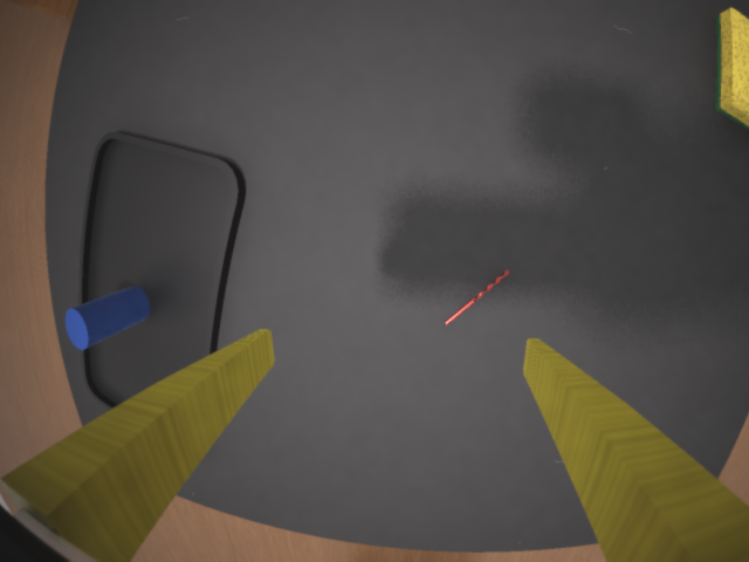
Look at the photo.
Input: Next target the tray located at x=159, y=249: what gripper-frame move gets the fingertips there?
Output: left by 21.6cm, up by 2.4cm, forward by 13.2cm
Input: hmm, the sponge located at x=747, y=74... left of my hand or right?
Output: right
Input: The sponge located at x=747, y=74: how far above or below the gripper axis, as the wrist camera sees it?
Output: up by 18.3cm
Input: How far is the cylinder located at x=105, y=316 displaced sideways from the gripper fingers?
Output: left by 24.0cm
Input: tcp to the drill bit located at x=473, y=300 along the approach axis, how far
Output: around 12.7cm
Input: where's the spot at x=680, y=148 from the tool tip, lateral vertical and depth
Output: right by 21.4cm, up by 10.7cm, forward by 12.8cm
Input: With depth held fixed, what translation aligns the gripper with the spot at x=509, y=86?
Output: right by 6.9cm, up by 13.8cm
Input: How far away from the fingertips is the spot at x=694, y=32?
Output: around 35.5cm
